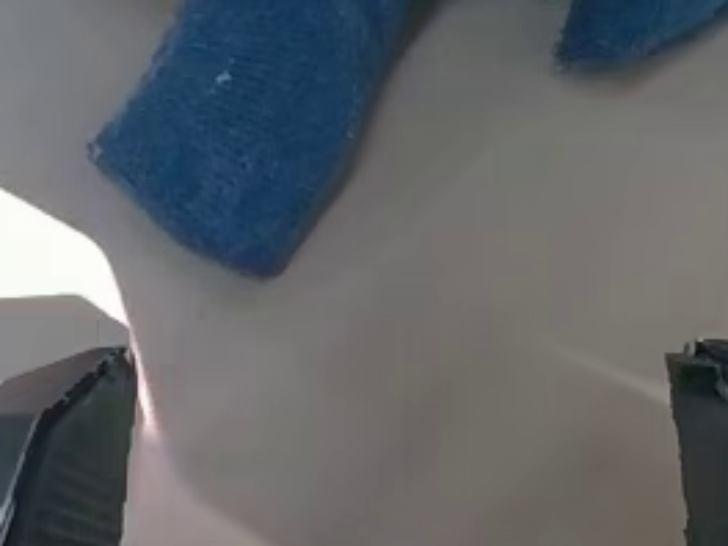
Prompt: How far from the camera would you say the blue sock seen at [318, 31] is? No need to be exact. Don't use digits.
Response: one hundred fifty-six millimetres

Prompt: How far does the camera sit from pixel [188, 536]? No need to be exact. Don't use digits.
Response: one hundred thirty-three millimetres

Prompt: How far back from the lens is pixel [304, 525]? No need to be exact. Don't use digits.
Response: one hundred thirty-five millimetres

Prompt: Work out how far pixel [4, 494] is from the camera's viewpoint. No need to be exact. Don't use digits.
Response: seventy millimetres

